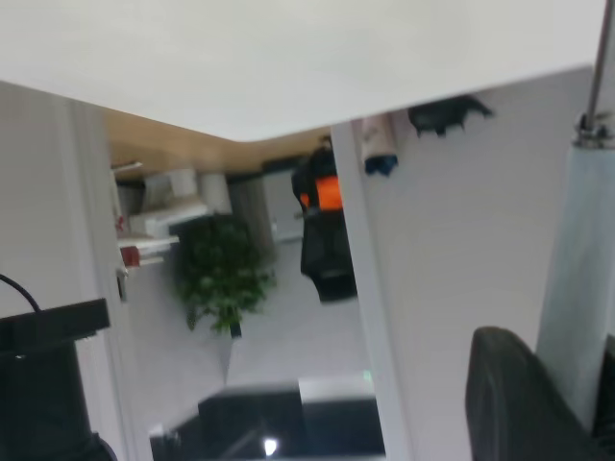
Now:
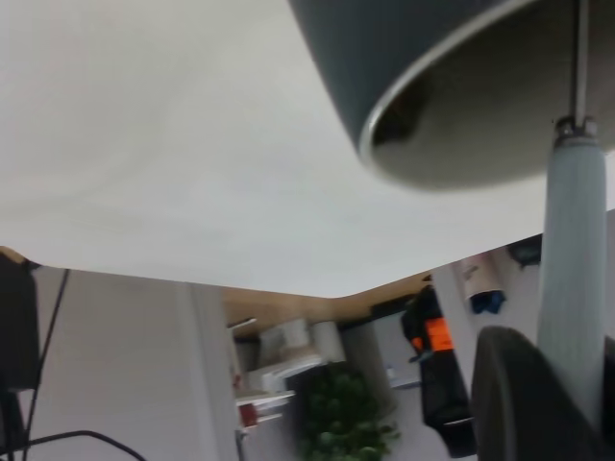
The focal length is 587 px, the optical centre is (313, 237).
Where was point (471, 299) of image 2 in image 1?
[366, 161]
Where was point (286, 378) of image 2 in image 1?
[171, 226]
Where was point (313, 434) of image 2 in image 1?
[194, 278]
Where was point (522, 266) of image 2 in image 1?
[418, 133]
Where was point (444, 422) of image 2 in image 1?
[320, 273]
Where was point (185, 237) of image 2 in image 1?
[83, 47]
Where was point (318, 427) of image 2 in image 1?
[199, 272]
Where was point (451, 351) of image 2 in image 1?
[339, 210]
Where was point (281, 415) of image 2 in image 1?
[162, 259]
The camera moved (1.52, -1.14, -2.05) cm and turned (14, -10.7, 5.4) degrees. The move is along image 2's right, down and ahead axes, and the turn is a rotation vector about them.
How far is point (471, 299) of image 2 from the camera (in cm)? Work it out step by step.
In image 1: (366, 161)
Lens distortion: small
Without the rotation = (366, 161) rotated by (-14, 10.7, -5.4) degrees = (479, 295)
Parallax in x = 479 − 471 = 8 px, too small to triangulate
Depth by eye ≈ 141.3 cm
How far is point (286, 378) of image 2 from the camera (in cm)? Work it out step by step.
In image 1: (171, 226)
Lens distortion: small
Without the rotation = (171, 226) rotated by (-14, 10.7, -5.4) degrees = (288, 379)
Parallax in x = 288 − 286 = 2 px, too small to triangulate
Depth by eye ≈ 517.4 cm
